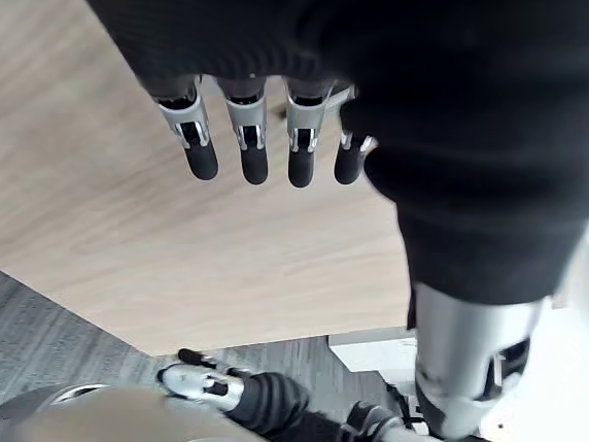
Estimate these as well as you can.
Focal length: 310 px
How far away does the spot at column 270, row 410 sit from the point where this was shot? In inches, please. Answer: Around 8.2 in.
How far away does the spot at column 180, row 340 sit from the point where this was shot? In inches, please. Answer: Around 25.7 in.
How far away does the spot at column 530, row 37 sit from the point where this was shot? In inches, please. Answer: Around 1.4 in.
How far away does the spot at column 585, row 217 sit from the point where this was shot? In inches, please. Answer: Around 2.4 in.
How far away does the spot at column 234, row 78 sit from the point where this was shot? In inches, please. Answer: Around 2.5 in.
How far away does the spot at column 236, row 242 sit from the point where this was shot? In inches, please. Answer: Around 16.2 in.
